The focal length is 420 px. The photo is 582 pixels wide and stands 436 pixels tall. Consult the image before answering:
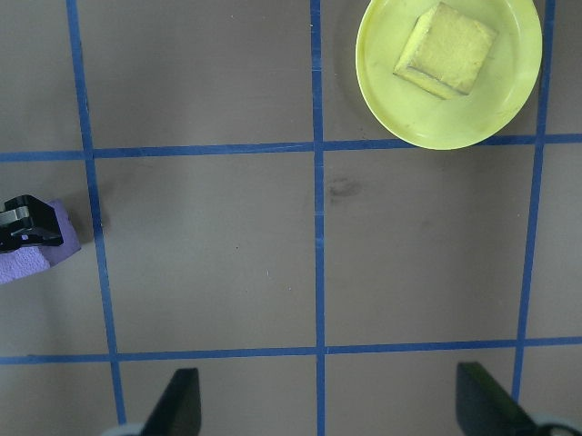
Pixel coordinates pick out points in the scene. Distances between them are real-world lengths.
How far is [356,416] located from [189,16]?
0.496 metres

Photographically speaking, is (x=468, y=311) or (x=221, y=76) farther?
(x=468, y=311)

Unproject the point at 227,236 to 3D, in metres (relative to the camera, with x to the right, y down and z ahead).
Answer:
(-0.075, 0.021, 0.470)

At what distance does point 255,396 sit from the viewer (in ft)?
1.688

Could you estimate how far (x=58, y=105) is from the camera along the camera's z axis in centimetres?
43.6

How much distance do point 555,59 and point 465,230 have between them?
0.653ft

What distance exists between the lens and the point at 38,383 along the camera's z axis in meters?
0.506

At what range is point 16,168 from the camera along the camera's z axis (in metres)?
0.450

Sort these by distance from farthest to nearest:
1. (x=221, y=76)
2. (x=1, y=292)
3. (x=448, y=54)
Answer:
1. (x=1, y=292)
2. (x=221, y=76)
3. (x=448, y=54)

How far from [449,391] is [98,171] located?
1.593 feet

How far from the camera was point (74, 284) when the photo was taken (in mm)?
479

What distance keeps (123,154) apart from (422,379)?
1.426ft

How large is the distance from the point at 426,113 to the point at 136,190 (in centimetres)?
31.9

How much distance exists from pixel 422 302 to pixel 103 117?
408mm

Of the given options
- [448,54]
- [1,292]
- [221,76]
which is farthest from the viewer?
[1,292]

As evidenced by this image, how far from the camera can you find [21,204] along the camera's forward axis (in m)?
0.370

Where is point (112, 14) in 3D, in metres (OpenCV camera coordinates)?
(-0.182, -0.203, 0.418)

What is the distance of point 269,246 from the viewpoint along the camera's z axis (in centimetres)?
47.3

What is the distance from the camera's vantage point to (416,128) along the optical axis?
0.441 meters

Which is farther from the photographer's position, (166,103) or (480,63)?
(166,103)

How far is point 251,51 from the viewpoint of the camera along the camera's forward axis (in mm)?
428

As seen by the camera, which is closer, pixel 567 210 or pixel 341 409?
pixel 567 210

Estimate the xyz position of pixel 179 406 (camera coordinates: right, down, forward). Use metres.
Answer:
(-0.033, 0.054, 0.120)
